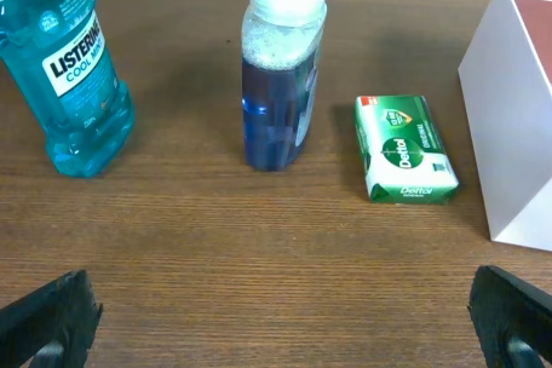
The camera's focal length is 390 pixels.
Suppose the robot wants the green pack to leave its view as fast as possible. Should it rotate the camera left or right?
A. right
B. left
B

To centre the green pack in a zoomed-in view, which direction should the view window pan, left or right?
A. right
B. left
A

